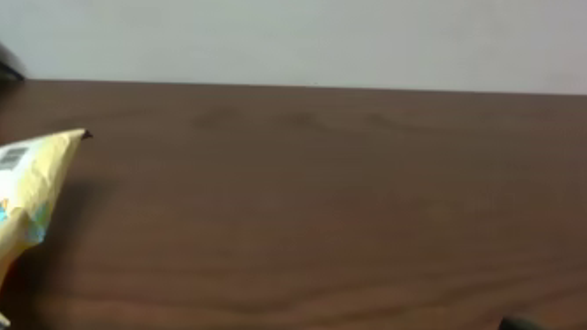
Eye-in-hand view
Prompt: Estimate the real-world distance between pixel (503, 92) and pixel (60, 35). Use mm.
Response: 470 millimeters.

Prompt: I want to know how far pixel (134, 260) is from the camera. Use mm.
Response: 354 millimeters.

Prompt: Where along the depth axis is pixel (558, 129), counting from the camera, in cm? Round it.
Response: 59 centimeters.

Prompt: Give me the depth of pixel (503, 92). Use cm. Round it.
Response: 65 centimeters.

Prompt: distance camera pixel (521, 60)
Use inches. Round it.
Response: 25 inches.

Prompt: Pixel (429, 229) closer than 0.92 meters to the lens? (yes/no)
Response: Yes.

